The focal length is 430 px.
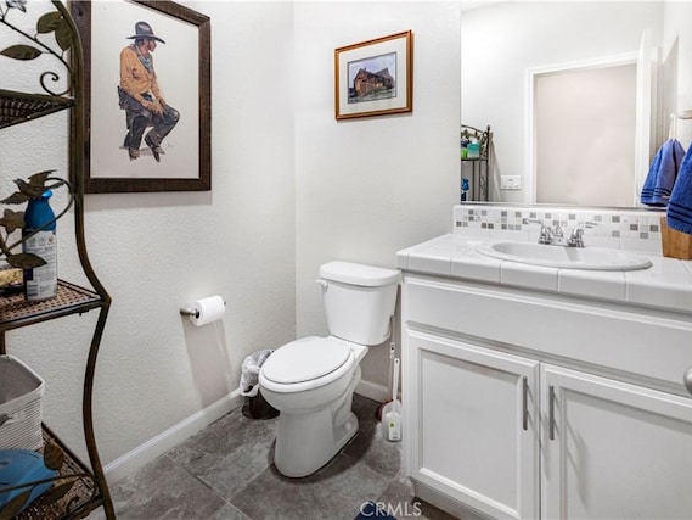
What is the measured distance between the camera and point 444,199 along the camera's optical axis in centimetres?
196

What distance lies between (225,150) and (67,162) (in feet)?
2.32

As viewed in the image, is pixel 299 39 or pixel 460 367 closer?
pixel 460 367

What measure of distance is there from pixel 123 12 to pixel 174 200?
69 cm

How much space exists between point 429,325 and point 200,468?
1100mm

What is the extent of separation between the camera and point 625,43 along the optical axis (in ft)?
5.16

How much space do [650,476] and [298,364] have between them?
1.13m

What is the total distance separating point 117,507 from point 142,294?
2.49 ft

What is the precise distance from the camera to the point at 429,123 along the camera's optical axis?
1.96 metres

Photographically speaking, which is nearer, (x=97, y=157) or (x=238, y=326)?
(x=97, y=157)

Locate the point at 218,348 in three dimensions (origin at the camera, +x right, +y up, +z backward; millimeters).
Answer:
(-609, -423, -2014)

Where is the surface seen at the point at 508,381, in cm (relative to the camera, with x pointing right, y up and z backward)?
(49, -37, -130)

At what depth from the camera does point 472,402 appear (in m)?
1.37

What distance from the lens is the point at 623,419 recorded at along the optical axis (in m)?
1.13

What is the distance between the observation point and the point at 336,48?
218 centimetres

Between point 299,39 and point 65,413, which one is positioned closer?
point 65,413

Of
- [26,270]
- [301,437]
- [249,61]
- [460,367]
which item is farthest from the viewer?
[249,61]

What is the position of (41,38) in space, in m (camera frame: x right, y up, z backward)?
(-0.97, 0.70, -1.32)

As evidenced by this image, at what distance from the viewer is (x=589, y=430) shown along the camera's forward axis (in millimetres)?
1185

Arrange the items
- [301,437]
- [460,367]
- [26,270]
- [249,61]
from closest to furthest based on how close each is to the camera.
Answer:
1. [26,270]
2. [460,367]
3. [301,437]
4. [249,61]

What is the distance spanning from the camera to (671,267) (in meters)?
1.28

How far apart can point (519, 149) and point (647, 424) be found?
3.69ft

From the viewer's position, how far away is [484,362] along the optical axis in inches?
52.0
